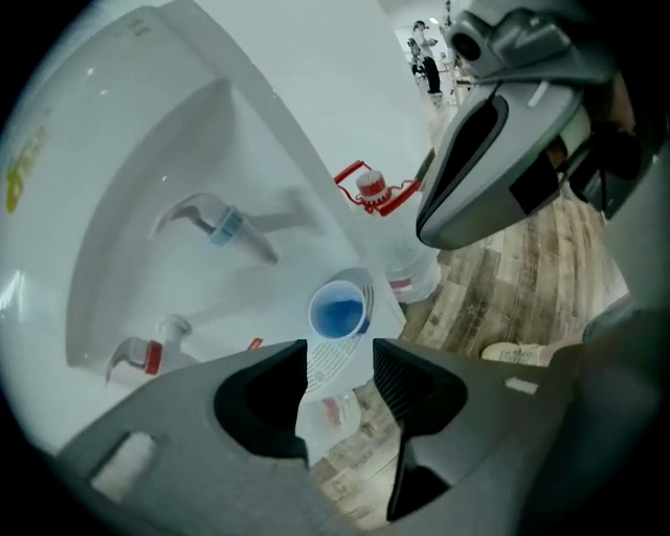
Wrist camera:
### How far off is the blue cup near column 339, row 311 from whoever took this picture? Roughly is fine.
Looks like 0.20 m.

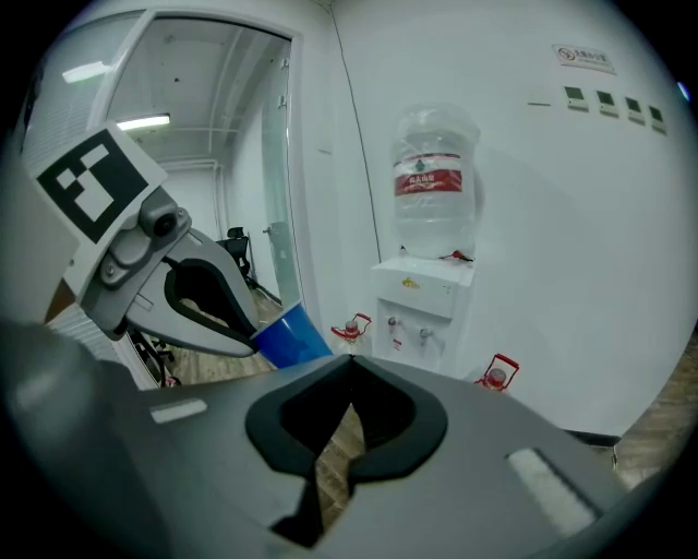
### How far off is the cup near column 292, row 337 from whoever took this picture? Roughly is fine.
Looks like 0.13 m.

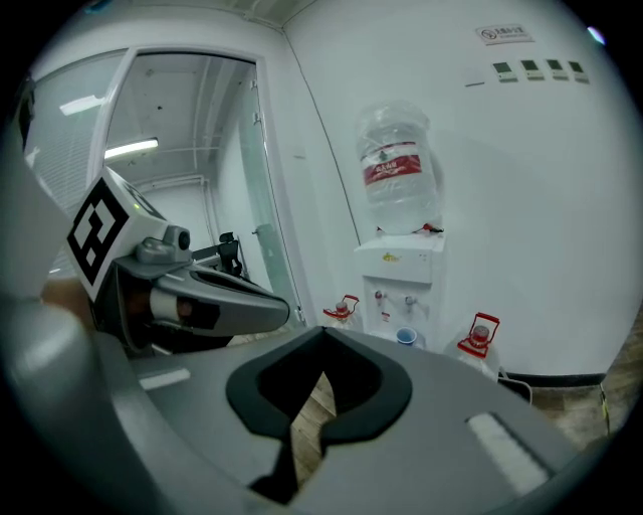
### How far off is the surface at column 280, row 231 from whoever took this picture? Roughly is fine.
Looks like 0.86 m.

